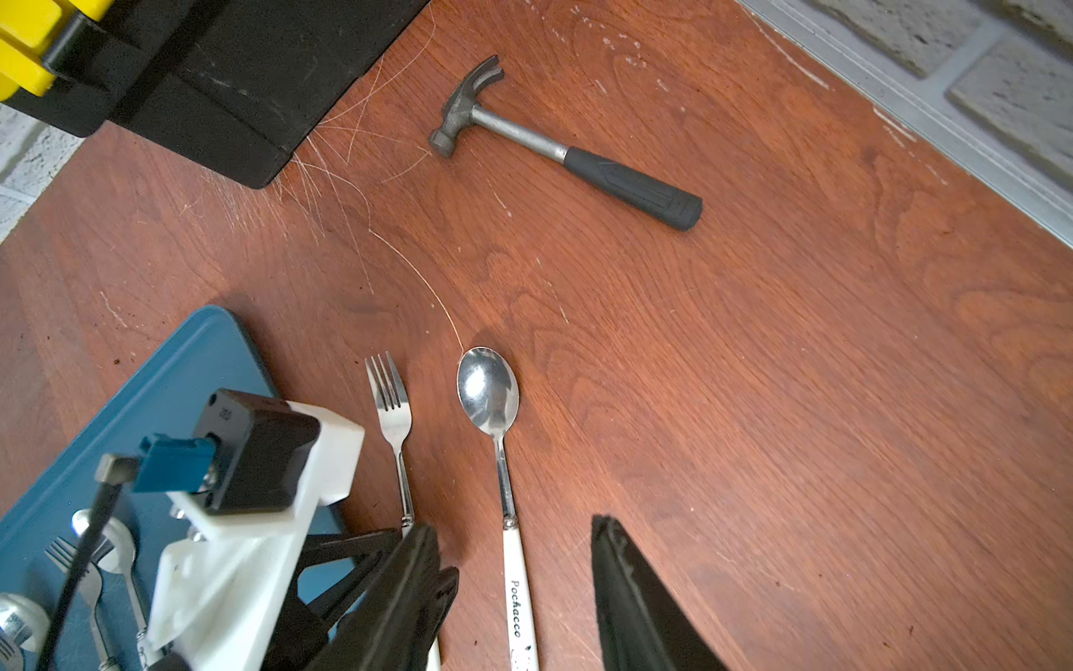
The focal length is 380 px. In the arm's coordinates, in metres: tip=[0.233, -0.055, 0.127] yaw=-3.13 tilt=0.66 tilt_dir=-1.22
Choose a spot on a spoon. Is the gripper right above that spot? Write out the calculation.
Spoon: at (486, 376)
Where the gripper would land: (578, 464)
Gap right in the picture ~ -0.048 m
Gap up in the picture ~ 0.045 m
Picture right, in the arm's axes = (cos(yaw), sin(yaw)) = (cos(-3.13), sin(-3.13)) = (-1.000, -0.012)
Picture up, in the arm's axes = (-sin(yaw), cos(yaw)) = (0.012, -1.000)
Move = gap right * picture right + gap up * picture up = -0.048 * (-1.000, -0.012) + 0.045 * (0.012, -1.000) = (0.049, -0.044) m
Goal = tip + move = (0.233, -0.055) + (0.049, -0.044) = (0.282, -0.099) m
Distance to move = sqrt(0.049**2 + (-0.044)**2) = 0.066 m
Lined up (within 0.02 m)? 0.066 >= 0.02, so no
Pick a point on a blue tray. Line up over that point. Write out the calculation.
Blue tray: at (207, 357)
Where the gripper would land: (578, 464)
Gap right in the picture ~ -0.287 m
Gap up in the picture ~ 0.061 m
Picture right, in the arm's axes = (cos(yaw), sin(yaw)) = (cos(-3.13), sin(-3.13)) = (-1.000, -0.012)
Picture up, in the arm's axes = (-sin(yaw), cos(yaw)) = (0.012, -1.000)
Move = gap right * picture right + gap up * picture up = -0.287 * (-1.000, -0.012) + 0.061 * (0.012, -1.000) = (0.288, -0.058) m
Goal = tip + move = (0.233, -0.055) + (0.288, -0.058) = (0.521, -0.113) m
Distance to move = sqrt(0.288**2 + (-0.058)**2) = 0.294 m
Lined up already (within 0.02 m)? 0.294 >= 0.02, so no
